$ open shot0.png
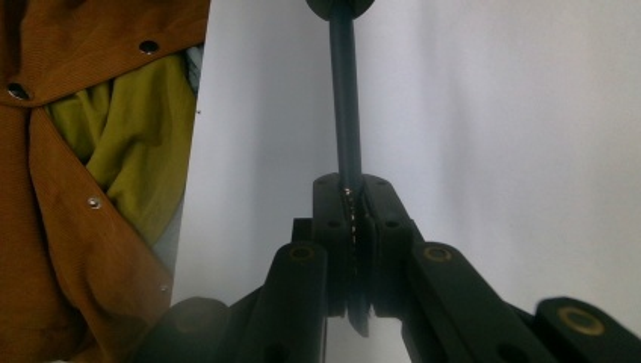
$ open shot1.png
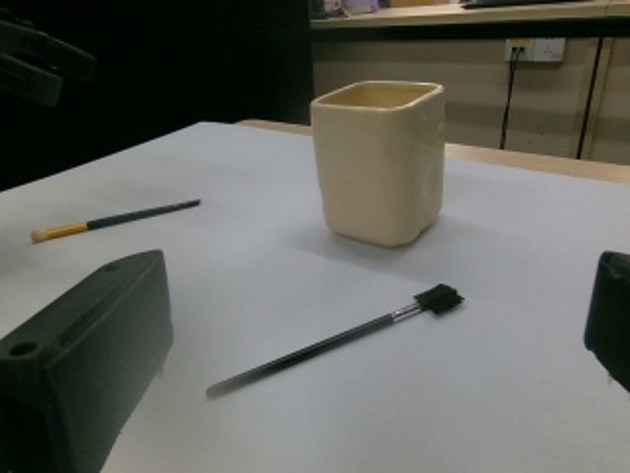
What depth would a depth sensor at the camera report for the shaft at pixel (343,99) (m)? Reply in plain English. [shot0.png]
Close to 0.096 meters.
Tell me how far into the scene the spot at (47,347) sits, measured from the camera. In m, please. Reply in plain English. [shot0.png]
Looks like 0.297 meters.
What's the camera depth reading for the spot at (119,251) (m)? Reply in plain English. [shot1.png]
It's about 0.385 meters away.
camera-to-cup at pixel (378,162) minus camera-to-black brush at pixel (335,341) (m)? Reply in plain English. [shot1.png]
0.039 meters farther.
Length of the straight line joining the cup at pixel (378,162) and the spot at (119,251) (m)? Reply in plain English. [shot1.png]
Looks like 0.244 meters.
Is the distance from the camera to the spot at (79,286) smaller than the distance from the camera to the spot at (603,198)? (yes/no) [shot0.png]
No.
